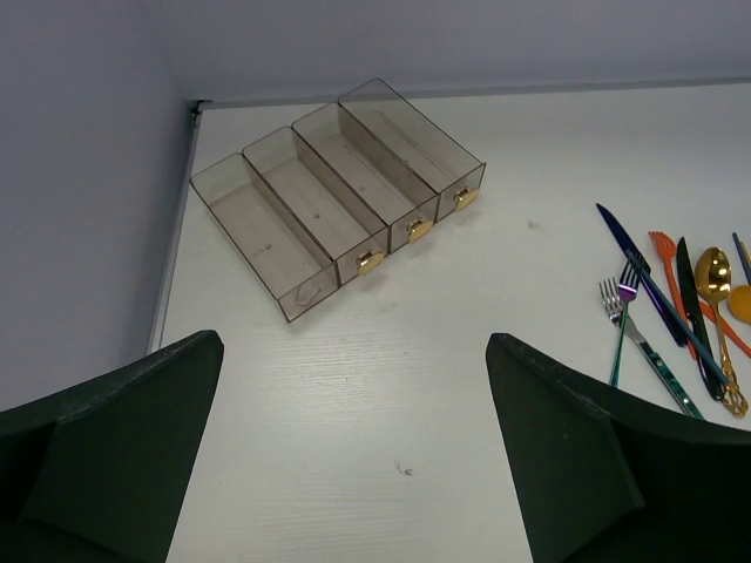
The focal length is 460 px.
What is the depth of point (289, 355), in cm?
53.8
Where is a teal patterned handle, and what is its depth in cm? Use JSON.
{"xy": [663, 372], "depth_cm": 50.2}
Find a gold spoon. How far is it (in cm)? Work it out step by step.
Location: (712, 266)
Edge pixels: (709, 249), (730, 412)
Size in the image = sqrt((730 - 709)^2 + (412 - 249)^2) = 164 px
Real size: about 19.1 cm
Depth = focal length * real size / size in the image = 460 * 19.1 / 164 = 53.6 cm
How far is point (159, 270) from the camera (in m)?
0.63
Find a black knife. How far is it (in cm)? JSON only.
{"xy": [716, 387], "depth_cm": 49.5}
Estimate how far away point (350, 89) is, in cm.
74.9
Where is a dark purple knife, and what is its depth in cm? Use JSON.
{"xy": [624, 241], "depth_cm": 58.8}
